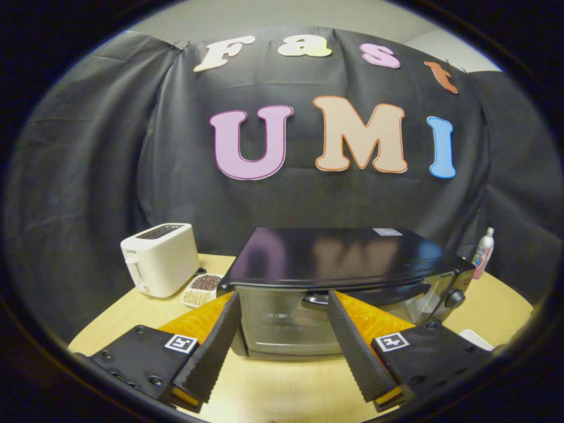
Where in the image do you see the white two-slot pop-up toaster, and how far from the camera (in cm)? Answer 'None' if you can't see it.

161,258, 36.6 centimetres

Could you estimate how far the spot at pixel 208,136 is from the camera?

63.9 centimetres

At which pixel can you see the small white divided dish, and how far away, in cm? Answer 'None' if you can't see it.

200,289, 40.8 centimetres

